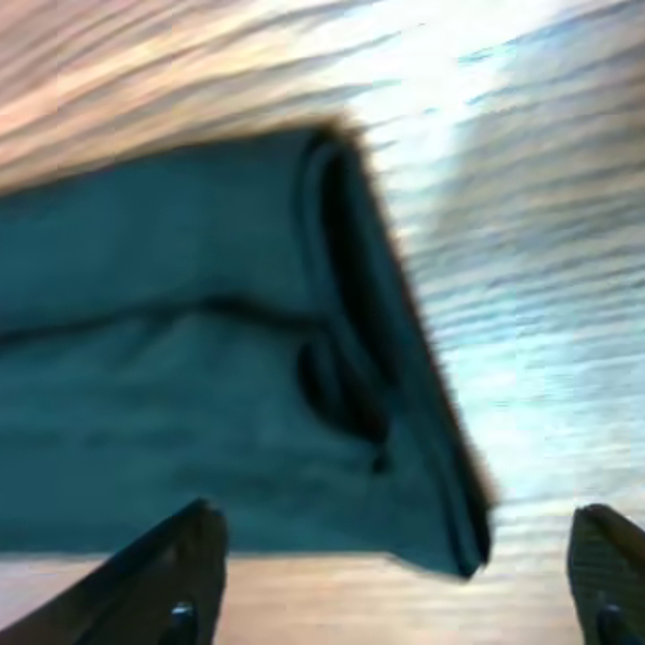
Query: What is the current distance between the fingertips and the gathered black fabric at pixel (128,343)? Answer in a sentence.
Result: Distance is 13.9 cm.
